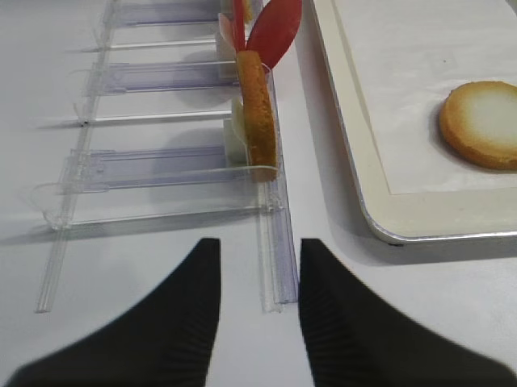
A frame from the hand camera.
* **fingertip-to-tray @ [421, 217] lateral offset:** right: 127 mm
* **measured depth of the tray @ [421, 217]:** 311 mm
